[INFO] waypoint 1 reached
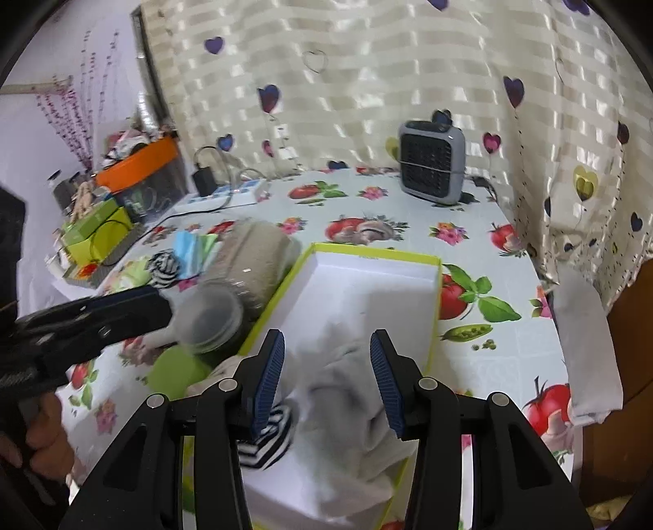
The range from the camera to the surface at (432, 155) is 13 inches.
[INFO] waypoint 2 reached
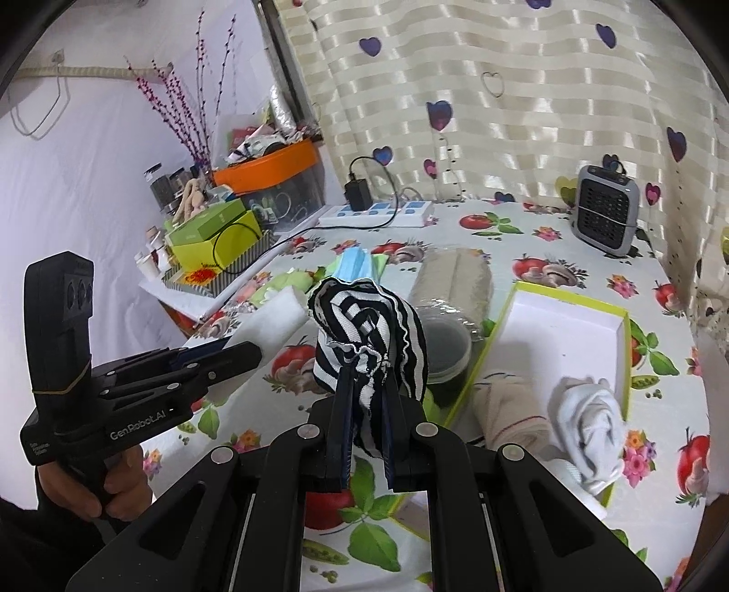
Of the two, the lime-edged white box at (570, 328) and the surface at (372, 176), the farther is the surface at (372, 176).
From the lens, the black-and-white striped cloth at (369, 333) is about 5 inches away.
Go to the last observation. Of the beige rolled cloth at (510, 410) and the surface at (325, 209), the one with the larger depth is the surface at (325, 209).
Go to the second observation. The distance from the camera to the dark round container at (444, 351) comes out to 9 inches.
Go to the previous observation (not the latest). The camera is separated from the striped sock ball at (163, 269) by 13 inches.
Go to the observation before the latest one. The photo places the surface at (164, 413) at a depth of 2 inches.
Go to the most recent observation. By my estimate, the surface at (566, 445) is 6 inches from the camera.
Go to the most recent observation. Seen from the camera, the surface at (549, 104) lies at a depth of 13 inches.
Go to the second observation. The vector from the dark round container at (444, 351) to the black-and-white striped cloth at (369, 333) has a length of 5 inches.
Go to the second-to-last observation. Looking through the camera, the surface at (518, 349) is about 7 inches away.
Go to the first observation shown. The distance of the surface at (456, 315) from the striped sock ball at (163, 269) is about 15 inches.
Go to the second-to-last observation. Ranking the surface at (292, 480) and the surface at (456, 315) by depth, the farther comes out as the surface at (456, 315).
